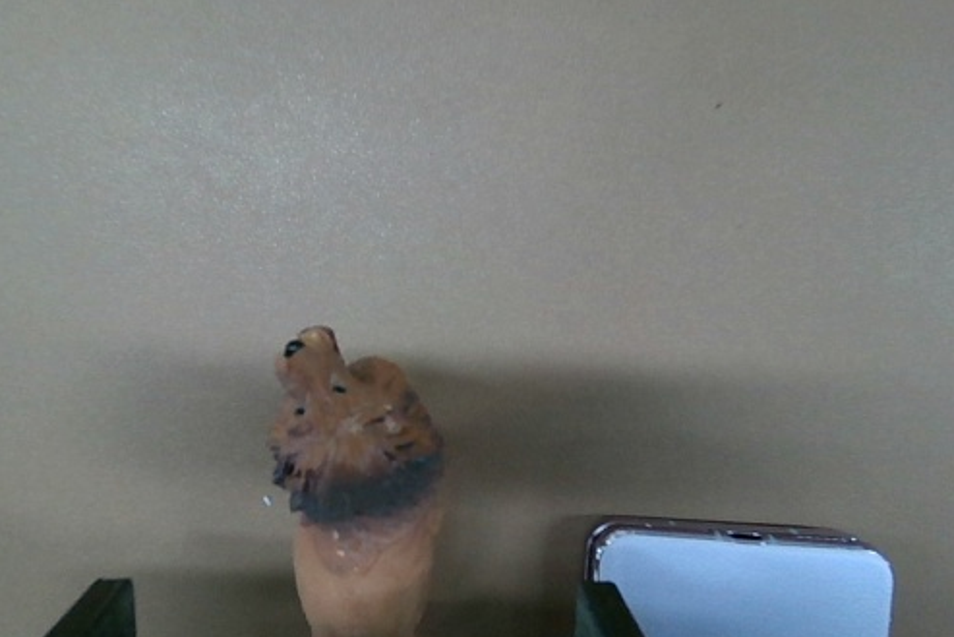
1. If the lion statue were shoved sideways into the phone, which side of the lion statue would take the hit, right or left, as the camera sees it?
Right
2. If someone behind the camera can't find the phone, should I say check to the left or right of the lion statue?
Right
